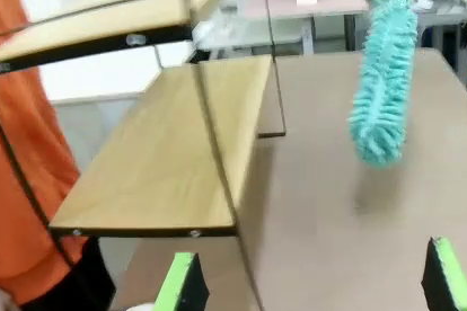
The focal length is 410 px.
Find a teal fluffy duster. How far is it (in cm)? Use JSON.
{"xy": [377, 121], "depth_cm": 49.7}
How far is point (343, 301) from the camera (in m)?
0.440
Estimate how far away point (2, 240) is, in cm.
51.5
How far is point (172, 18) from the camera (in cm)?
24.8
